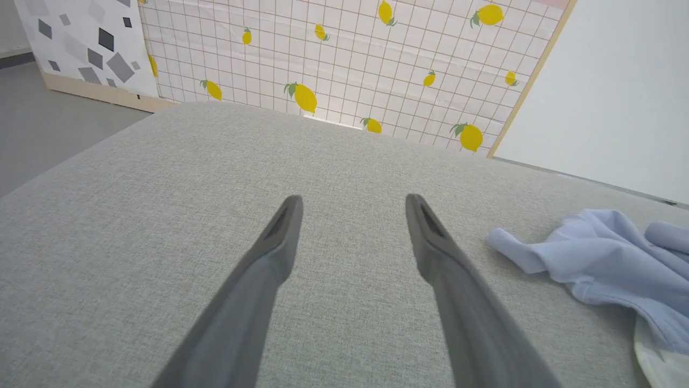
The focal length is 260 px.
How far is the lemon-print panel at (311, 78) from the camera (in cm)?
87.8
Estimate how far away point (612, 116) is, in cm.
94.5
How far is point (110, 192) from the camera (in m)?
0.23
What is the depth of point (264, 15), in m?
0.79
